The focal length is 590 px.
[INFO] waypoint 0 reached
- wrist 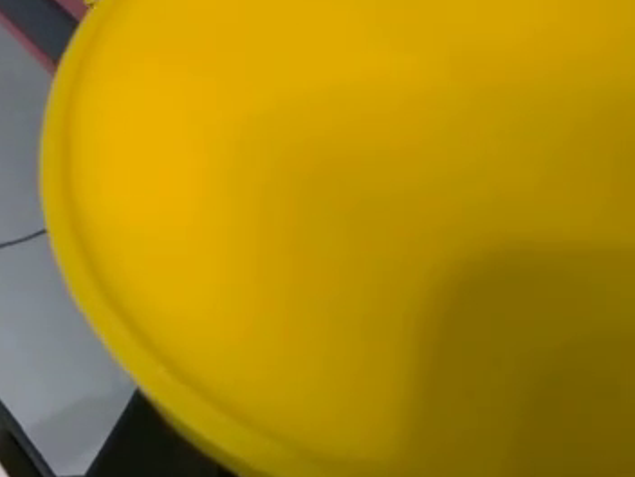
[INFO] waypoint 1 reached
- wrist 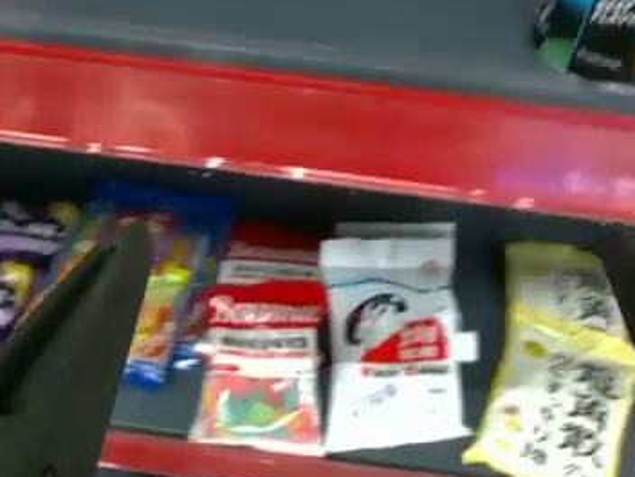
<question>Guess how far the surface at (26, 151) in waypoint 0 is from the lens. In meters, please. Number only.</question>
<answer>1.57</answer>
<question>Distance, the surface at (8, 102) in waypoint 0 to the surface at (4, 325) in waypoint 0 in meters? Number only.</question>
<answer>0.68</answer>
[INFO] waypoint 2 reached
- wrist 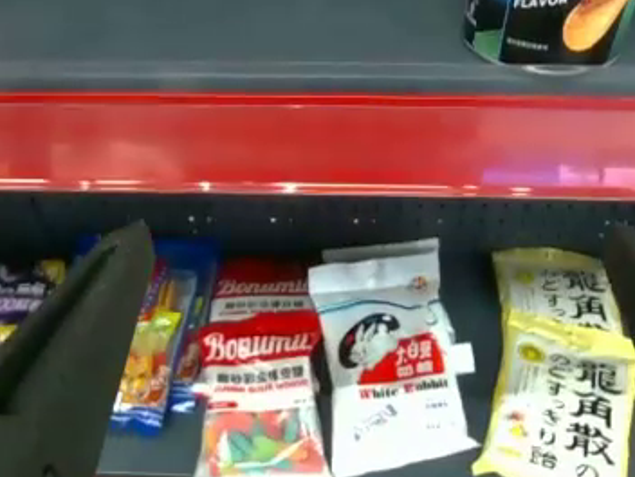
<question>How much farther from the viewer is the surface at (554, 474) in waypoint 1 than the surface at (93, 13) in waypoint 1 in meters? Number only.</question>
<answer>0.27</answer>
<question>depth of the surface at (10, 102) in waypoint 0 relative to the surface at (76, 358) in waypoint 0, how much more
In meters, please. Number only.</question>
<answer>0.39</answer>
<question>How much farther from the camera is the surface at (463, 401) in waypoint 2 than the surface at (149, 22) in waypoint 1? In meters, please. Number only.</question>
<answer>0.33</answer>
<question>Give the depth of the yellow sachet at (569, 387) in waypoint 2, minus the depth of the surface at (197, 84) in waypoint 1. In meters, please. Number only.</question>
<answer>0.34</answer>
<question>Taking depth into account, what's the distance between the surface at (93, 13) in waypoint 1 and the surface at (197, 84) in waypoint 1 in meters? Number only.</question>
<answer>0.06</answer>
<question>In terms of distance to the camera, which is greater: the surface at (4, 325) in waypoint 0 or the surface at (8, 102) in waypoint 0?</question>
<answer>surface at (8, 102) in waypoint 0</answer>
